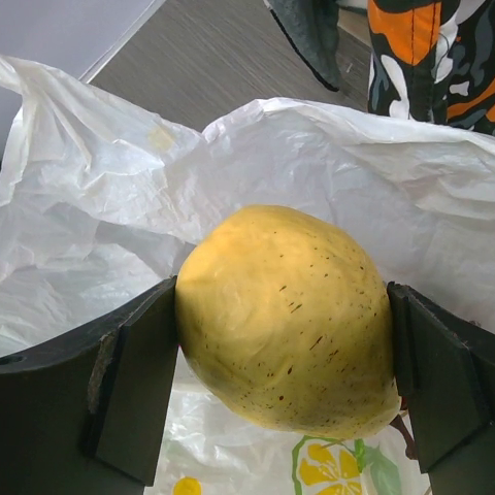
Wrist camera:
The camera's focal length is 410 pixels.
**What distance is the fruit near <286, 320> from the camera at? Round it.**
0.11 meters.

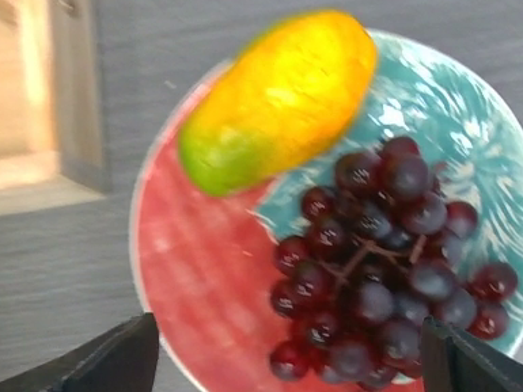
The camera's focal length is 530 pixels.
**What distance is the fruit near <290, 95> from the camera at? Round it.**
0.23 meters.

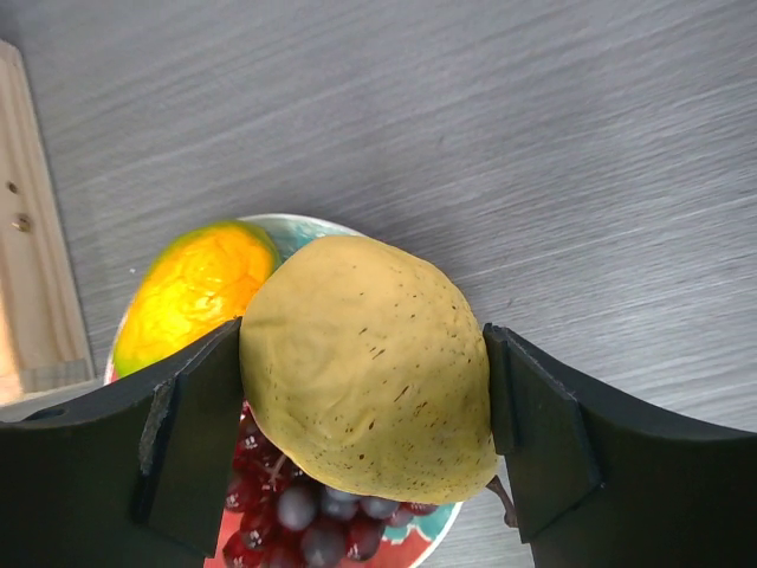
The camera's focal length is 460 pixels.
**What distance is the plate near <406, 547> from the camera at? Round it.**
0.24 meters.

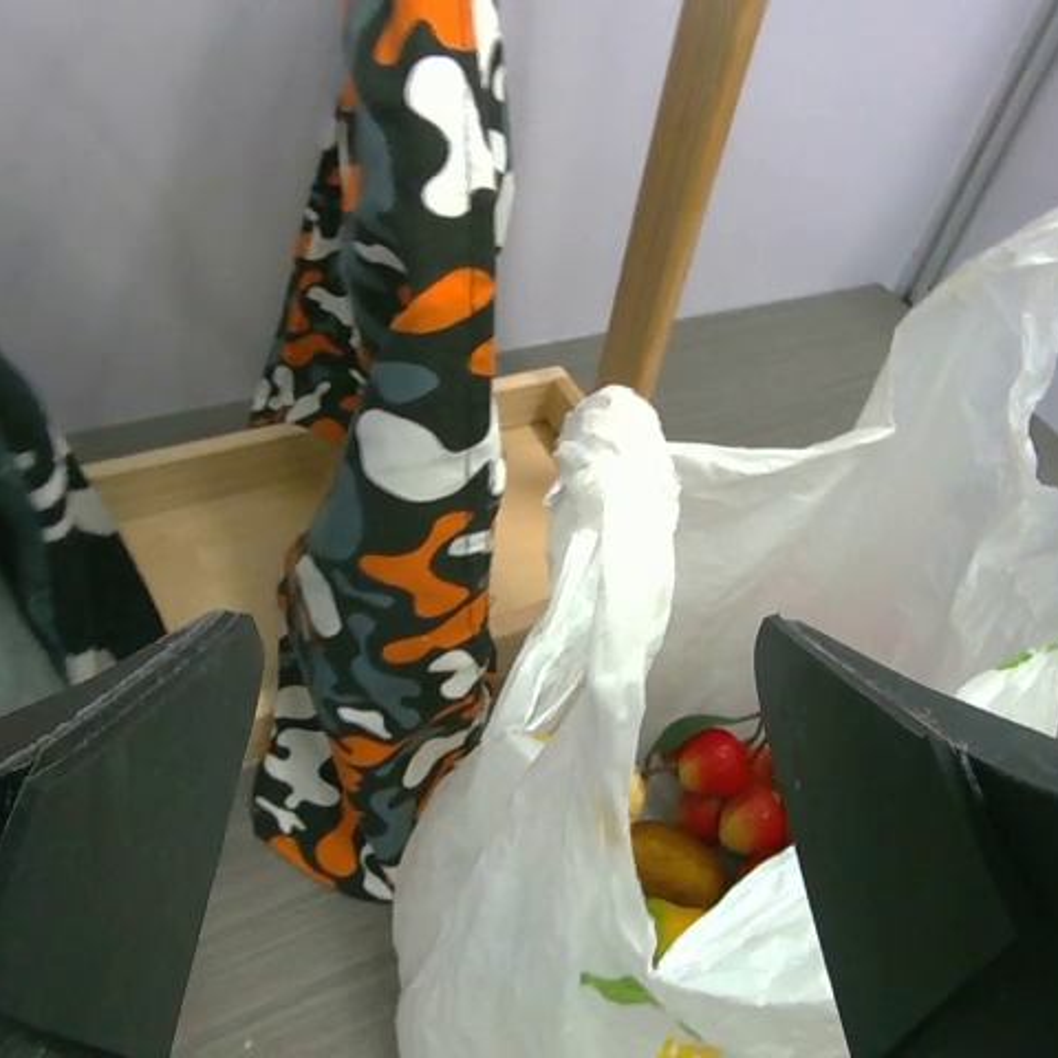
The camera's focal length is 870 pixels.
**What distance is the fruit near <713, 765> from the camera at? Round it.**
0.45 meters.

